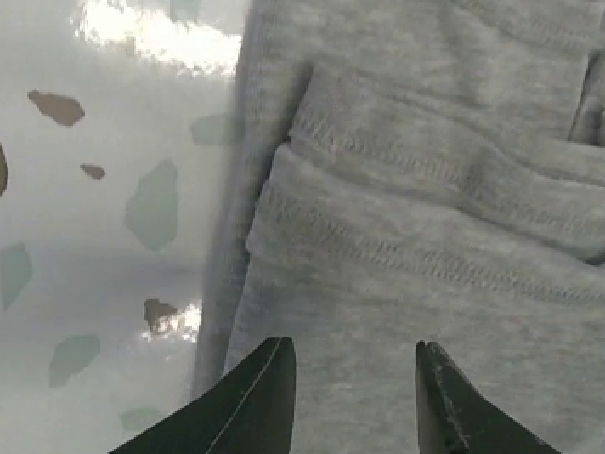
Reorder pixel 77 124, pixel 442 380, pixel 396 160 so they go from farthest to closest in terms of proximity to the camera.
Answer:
pixel 396 160 → pixel 77 124 → pixel 442 380

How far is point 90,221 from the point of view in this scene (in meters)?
0.162

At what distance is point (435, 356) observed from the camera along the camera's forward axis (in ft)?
0.412

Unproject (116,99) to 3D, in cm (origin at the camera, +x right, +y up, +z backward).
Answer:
(-4.2, 2.9, -15.8)

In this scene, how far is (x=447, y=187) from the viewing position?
19.1 cm

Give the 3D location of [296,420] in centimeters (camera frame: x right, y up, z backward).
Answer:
(-0.1, -5.4, -18.6)

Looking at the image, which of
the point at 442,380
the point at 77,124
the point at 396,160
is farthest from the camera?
the point at 396,160

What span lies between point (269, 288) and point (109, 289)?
0.039m

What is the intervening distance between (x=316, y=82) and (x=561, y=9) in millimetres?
84

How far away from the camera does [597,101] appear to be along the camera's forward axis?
0.683 ft

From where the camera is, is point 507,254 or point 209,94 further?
point 507,254

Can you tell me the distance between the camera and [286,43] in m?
0.168

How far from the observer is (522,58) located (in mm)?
195

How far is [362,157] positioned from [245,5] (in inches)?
1.91

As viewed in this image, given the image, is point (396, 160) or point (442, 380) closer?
point (442, 380)

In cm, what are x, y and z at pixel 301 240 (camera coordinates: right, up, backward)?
(0.0, -0.4, -17.3)

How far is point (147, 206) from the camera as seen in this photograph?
0.544ft

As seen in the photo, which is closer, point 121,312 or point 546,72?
point 121,312

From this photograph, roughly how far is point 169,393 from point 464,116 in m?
0.113

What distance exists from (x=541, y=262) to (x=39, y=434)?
14.0 centimetres

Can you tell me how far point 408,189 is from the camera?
0.617ft

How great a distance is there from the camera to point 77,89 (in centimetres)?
15.4

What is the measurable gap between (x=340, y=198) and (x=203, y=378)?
61mm
